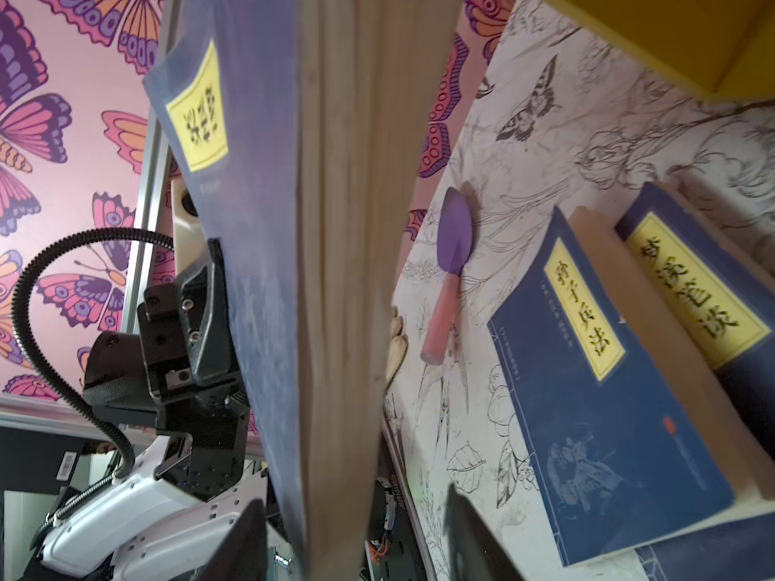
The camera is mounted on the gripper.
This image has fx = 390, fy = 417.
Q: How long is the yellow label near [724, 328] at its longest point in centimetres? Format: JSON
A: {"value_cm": 8.7}
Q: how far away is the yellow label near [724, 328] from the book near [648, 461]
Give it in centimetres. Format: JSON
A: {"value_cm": 7.4}
